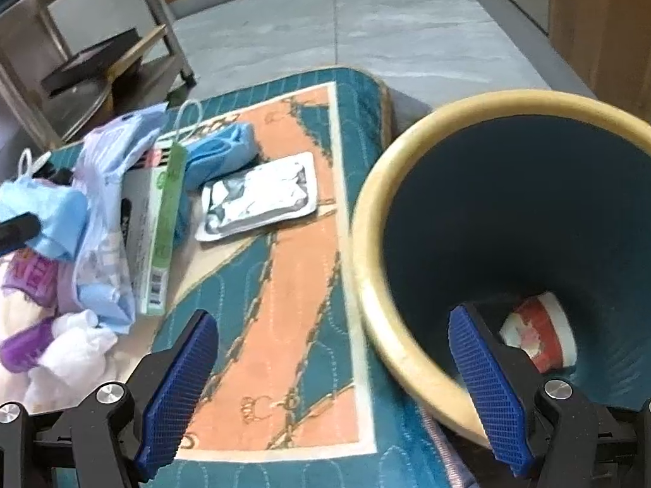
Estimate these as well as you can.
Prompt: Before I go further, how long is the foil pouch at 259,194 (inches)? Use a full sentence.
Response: The estimated length of the foil pouch at 259,194 is 3.8 inches.

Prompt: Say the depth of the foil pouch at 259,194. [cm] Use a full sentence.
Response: From where the picture was taken, the foil pouch at 259,194 is about 28.8 centimeters away.

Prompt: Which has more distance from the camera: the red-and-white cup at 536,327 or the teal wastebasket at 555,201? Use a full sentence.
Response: Between the teal wastebasket at 555,201 and the red-and-white cup at 536,327, the more distant from the lens is the red-and-white cup.

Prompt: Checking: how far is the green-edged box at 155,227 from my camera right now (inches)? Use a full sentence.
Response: In this image, the depth of the green-edged box at 155,227 is roughly 9.7 inches.

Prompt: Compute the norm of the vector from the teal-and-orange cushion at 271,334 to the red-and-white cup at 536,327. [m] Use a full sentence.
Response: distance from the teal-and-orange cushion at 271,334 to the red-and-white cup at 536,327 is roughly 0.300 meters

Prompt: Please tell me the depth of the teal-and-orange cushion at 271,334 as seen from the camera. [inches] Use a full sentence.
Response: In this image, the depth of the teal-and-orange cushion at 271,334 is roughly 8.7 inches.

